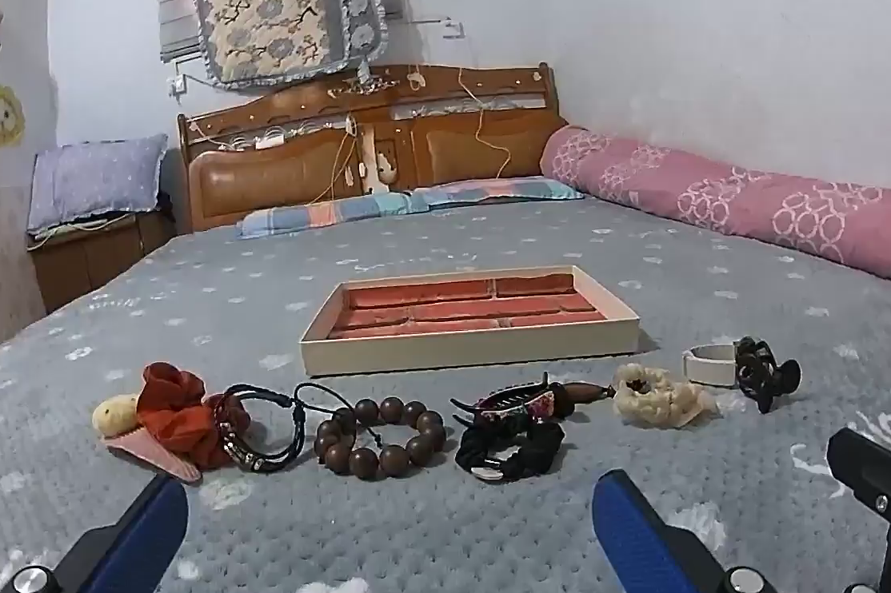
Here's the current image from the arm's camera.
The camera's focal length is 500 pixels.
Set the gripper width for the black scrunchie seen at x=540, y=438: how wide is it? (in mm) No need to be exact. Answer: 65
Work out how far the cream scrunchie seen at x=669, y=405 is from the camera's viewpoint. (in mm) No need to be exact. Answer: 306
